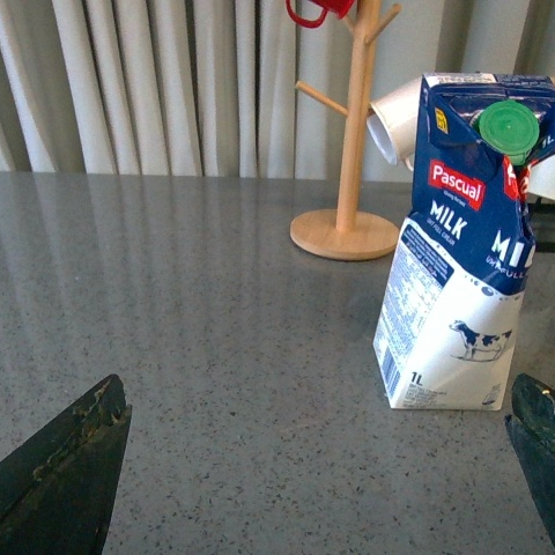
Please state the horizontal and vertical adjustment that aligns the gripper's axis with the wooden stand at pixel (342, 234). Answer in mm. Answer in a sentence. Shift 75 mm right and 142 mm down.
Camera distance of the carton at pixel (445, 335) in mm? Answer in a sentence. It's about 259 mm away.
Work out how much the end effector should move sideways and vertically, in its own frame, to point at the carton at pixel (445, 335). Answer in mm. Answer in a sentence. The gripper should go 91 mm right and 85 mm down.
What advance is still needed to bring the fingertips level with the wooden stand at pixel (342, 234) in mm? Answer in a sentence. I'd say 403 mm.
